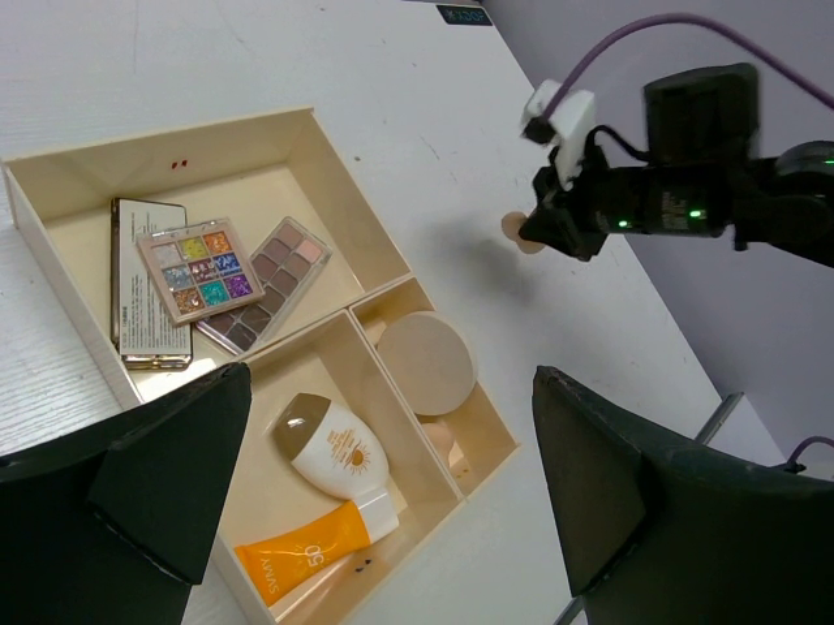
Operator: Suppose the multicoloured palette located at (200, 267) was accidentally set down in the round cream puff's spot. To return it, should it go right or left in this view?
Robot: Left.
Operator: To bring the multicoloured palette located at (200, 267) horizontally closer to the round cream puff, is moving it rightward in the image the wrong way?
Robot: No.
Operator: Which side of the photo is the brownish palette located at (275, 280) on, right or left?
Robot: Left.
